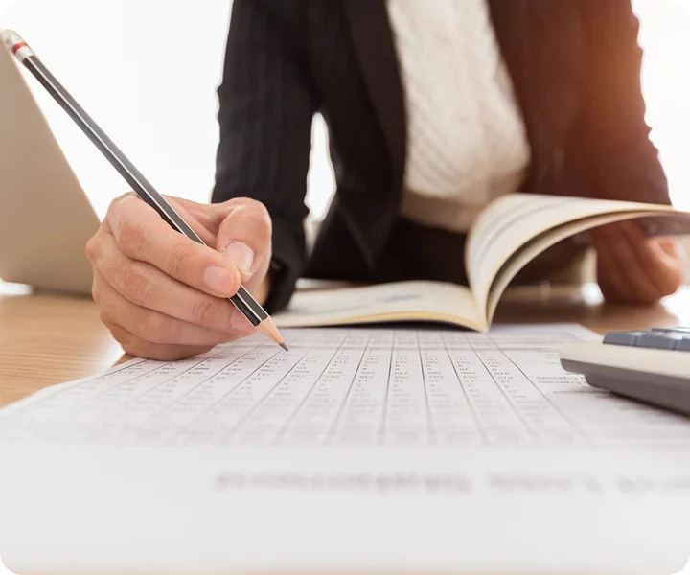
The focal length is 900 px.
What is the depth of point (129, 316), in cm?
43.1
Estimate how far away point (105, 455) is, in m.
0.291
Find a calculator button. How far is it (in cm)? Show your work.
Pixel: (659, 340)
Endpoints: (637, 341), (682, 339)
Size in pixels = sqrt((682 - 637)^2 + (341 - 339)^2) = 45 px
Real size: about 1.7 cm
Depth = focal length * real size / size in pixels = 900 * 1.7 / 45 = 34.0 cm
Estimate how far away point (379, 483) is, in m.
0.276
